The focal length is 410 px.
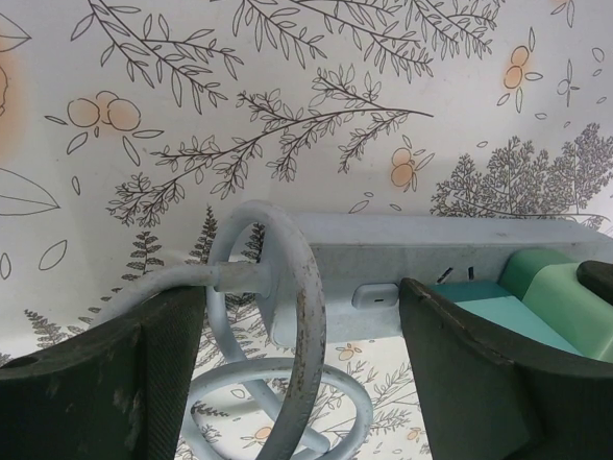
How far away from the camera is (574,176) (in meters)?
0.213

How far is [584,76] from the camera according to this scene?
0.186m

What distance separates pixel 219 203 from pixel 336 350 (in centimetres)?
9.7

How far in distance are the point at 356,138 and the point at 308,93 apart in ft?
0.085

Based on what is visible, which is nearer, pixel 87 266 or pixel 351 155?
pixel 87 266

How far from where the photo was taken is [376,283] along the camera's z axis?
148mm

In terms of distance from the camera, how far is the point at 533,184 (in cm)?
20.3

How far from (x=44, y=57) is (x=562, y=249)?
20.2cm

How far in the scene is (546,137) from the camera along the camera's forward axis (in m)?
0.193

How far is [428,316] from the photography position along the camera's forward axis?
111mm

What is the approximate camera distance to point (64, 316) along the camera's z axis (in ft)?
0.445

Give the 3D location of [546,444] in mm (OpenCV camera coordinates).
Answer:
(36, 32, 61)

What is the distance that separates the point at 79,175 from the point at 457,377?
11.7 centimetres

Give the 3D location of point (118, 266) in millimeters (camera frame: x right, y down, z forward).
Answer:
(-64, 12, 136)

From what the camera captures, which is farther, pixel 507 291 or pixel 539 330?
pixel 507 291

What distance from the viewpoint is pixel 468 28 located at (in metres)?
0.153

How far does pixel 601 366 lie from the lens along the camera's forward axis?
0.231ft

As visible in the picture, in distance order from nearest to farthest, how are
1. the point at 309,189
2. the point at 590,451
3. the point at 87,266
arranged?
the point at 590,451 → the point at 87,266 → the point at 309,189

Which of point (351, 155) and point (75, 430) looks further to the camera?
point (351, 155)

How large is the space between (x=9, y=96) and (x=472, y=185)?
0.175 m

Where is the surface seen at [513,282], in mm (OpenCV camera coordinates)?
(83, 21, 165)

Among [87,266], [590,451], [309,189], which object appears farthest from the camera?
[309,189]
